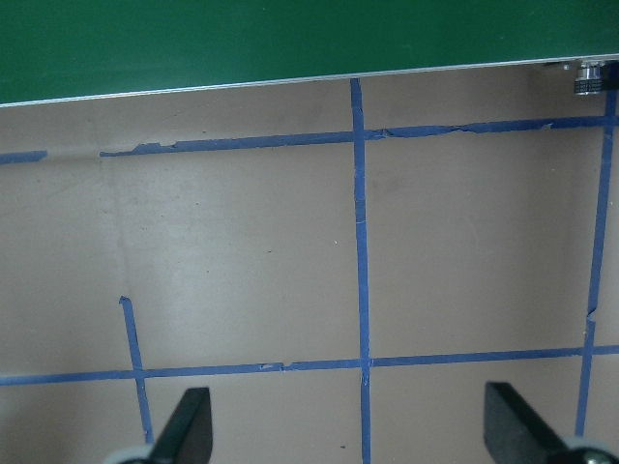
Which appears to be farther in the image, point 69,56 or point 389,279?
point 389,279

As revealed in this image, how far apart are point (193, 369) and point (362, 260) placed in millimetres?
217

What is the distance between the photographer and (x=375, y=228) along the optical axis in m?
0.449

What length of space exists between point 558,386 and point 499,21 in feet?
1.252

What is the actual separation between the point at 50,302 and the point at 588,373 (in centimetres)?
57.8

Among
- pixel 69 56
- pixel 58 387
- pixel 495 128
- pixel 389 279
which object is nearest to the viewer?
pixel 69 56

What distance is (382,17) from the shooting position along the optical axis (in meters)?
0.337

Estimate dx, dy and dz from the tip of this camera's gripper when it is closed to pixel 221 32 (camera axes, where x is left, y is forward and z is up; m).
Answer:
(0.080, 0.181, 0.209)

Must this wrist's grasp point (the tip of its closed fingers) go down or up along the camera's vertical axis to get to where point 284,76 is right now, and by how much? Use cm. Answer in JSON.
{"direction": "up", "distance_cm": 17.7}

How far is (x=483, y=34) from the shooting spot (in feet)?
1.113

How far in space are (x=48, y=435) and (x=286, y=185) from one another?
1.298 ft

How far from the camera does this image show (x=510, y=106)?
0.421m

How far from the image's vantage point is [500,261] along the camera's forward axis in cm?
45.6

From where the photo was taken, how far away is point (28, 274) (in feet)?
1.514

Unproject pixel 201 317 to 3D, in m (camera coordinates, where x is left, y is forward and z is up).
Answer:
(0.115, 0.472, -0.090)

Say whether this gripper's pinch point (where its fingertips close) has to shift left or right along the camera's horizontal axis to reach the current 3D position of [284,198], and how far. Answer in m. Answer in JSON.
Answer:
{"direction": "left", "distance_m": 0.038}

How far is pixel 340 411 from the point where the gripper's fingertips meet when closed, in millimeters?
366

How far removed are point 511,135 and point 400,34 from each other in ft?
0.528

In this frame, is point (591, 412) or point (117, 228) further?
point (591, 412)

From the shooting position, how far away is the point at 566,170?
0.434 metres

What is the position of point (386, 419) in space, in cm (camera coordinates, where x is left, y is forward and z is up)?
(-8.3, 49.9, -20.8)

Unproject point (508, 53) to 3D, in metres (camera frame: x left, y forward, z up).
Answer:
(-0.150, 0.342, 0.136)

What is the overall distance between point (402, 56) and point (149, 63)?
0.195m

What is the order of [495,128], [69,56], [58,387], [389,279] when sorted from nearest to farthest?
[69,56]
[495,128]
[389,279]
[58,387]

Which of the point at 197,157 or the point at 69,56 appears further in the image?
the point at 197,157

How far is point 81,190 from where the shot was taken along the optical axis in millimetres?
441

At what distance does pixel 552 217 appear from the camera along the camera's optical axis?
445 mm
